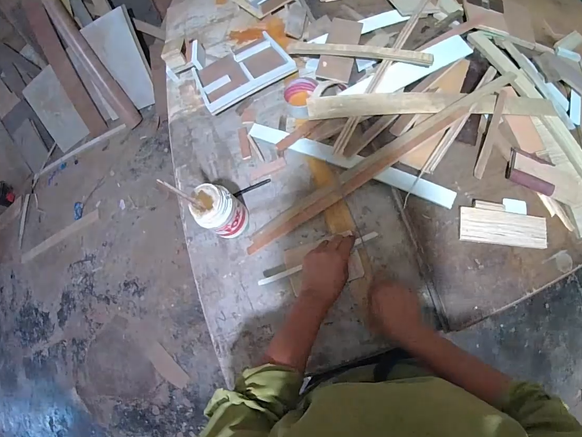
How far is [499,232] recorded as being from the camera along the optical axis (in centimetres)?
49.7

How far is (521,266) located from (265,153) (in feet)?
1.86

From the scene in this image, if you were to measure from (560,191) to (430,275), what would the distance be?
1.101 ft

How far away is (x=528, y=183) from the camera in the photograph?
487 mm

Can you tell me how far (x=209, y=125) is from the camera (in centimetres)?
74.7

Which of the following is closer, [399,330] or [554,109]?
[399,330]

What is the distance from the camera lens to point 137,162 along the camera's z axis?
1903 mm

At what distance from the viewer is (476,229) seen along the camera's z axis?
0.51m

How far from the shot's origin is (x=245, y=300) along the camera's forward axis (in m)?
0.62

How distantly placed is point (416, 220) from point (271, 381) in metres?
0.36

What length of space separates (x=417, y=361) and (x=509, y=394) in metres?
0.15

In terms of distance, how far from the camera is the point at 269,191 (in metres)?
0.66

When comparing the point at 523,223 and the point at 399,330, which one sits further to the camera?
the point at 523,223

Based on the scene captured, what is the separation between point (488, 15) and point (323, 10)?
1.439 feet

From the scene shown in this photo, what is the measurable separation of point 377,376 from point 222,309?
13.59 inches

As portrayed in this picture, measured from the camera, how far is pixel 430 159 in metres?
0.54

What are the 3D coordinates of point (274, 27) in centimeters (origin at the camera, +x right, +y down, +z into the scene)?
(-6.7, -54.0, 80.1)

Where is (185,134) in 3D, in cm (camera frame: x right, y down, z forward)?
(-26.8, -20.9, 75.8)

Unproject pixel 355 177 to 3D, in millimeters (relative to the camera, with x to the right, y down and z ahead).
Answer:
(116, -74, 572)

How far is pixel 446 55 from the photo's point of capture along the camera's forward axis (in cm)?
56.2
